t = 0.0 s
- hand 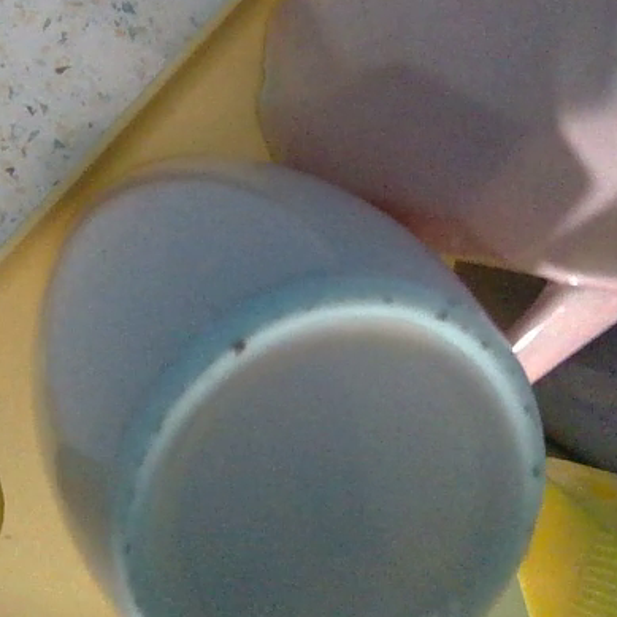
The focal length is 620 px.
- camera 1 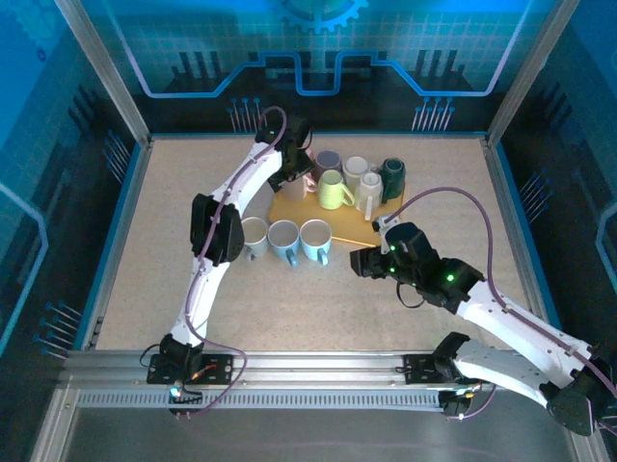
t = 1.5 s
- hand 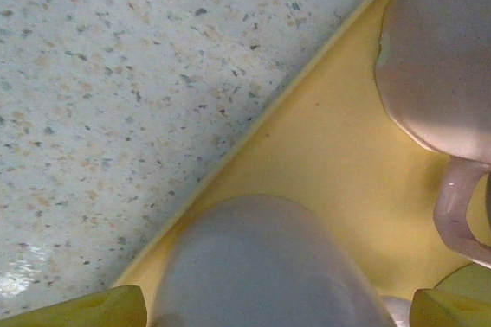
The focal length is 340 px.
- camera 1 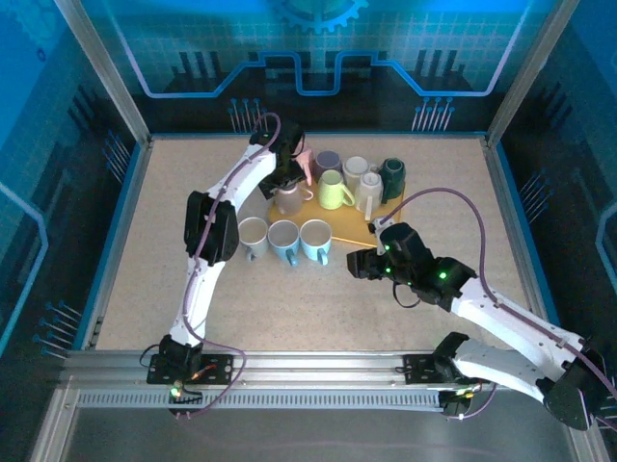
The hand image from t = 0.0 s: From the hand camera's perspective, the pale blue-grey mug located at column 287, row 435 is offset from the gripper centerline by 2.7 centimetres up.
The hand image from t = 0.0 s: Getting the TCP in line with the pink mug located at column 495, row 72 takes 3.0 centimetres to the right and 5.9 centimetres up.
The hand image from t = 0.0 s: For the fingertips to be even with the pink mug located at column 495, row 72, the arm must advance 1.1 centimetres.
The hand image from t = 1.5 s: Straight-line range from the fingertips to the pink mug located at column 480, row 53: 8.6 centimetres.
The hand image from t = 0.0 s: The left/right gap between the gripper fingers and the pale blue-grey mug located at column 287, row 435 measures 0.4 centimetres to the right.
